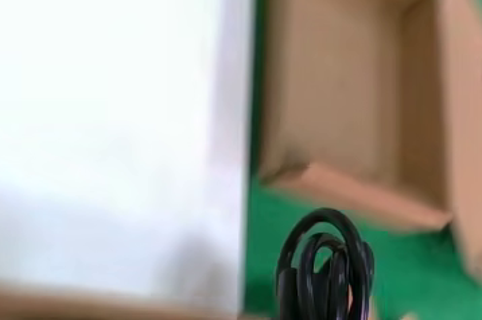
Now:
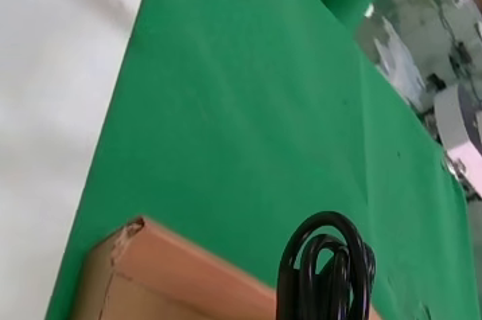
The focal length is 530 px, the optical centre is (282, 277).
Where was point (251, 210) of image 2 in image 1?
out of view
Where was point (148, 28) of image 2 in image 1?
out of view
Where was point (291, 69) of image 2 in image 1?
out of view
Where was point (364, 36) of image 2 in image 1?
out of view
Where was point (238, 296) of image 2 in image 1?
out of view
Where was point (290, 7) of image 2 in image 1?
out of view
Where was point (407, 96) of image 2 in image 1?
out of view
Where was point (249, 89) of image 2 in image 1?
out of view
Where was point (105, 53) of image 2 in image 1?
out of view
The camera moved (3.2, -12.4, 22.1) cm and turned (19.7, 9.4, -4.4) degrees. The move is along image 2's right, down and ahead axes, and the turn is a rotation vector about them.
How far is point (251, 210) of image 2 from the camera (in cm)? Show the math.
In image 1: out of view, so can't triangulate
Depth ≈ 41.5 cm
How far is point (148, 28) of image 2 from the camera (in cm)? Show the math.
In image 1: out of view, so can't triangulate
Depth ≈ 38.2 cm
